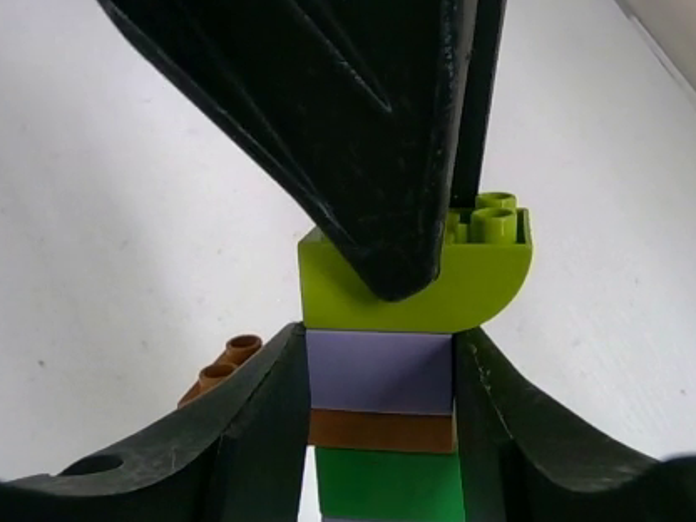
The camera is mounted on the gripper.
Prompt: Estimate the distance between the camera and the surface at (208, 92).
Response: 10.7cm.

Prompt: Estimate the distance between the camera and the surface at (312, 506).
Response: 34.2cm.

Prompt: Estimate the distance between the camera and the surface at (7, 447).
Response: 32.8cm.

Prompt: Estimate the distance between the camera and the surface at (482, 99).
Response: 14.5cm.

